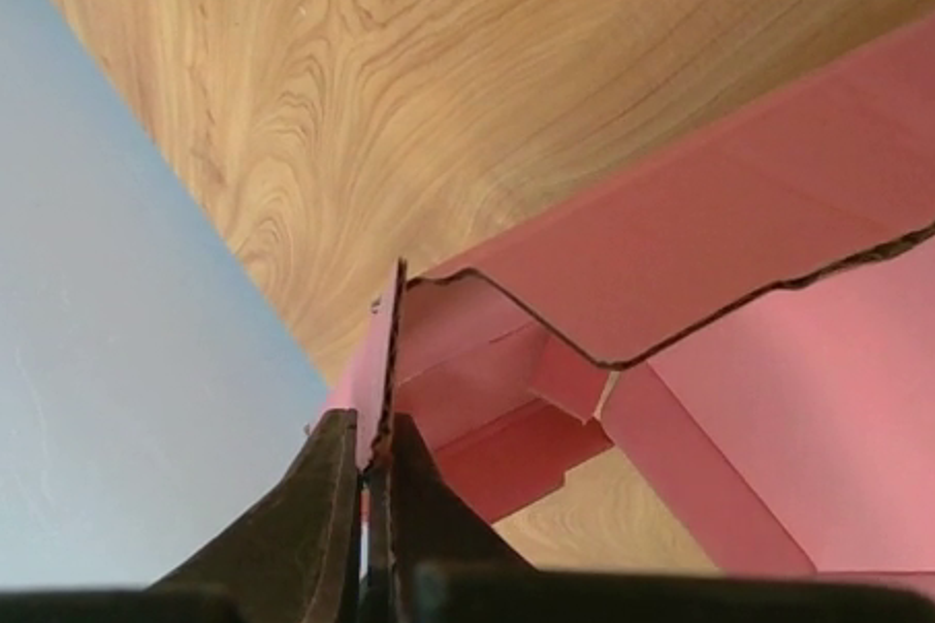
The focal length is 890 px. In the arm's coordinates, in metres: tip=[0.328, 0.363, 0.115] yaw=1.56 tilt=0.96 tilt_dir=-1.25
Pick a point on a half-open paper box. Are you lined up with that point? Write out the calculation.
Half-open paper box: pixel (907, 392)
Where the gripper would land if it went straight down: (746, 144)
Offset right in the image ≈ 0.054 m
Offset up in the image ≈ -0.013 m
Image right, in the arm's axes = (cos(yaw), sin(yaw)) = (cos(1.56), sin(1.56)) = (0.011, 1.000)
Image up, in the arm's axes = (-sin(yaw), cos(yaw)) = (-1.000, 0.011)
Move = offset right × image right + offset up × image up = 0.054 × (0.011, 1.000) + (-0.013) × (-1.000, 0.011) = (0.014, 0.054) m
Target = tip + move = (0.328, 0.363) + (0.014, 0.054) = (0.342, 0.417) m
Distance to move = √(0.014² + 0.054²) = 0.056 m
Lined up (within 0.02 m)? 0.056 ≥ 0.02, so no
